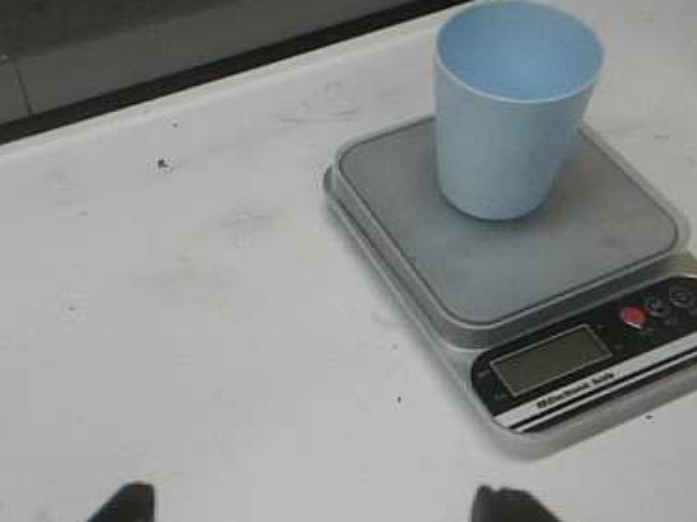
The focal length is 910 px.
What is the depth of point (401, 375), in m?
0.445
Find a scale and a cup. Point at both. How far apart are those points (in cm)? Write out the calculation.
Scale: pixel (573, 315), depth: about 43.9 cm
Cup: pixel (519, 64), depth: about 44.4 cm
Offset in the image plane: about 12.4 cm
Depth offset = 44.4 - 43.9 = 0.5 cm
Distance = sqrt(offset in the image plane^2 + depth offset^2) = sqrt(12.4^2 + 0.5^2) = 12.4 cm
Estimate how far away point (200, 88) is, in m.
0.586
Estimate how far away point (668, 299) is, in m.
0.447
